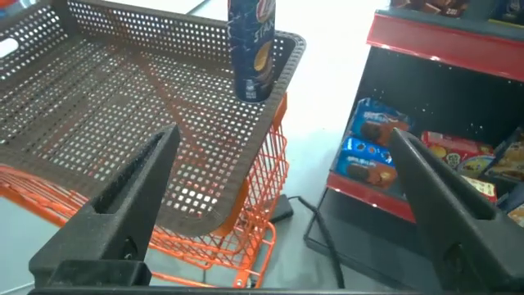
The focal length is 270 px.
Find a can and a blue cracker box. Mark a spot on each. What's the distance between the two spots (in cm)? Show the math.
Can: pixel (242, 41), depth ≈ 34.8 cm
Blue cracker box: pixel (377, 118), depth ≈ 67.7 cm
Gap in the image plane ≈ 31.7 cm
Depth gap = 67.7 − 34.8 = 32.9 cm
Straight-line distance = √(gap in the image plane² + depth gap²) = √(31.7² + 32.9²) = 45.7 cm
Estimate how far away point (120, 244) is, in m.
0.078
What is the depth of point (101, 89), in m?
0.475
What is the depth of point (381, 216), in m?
0.987
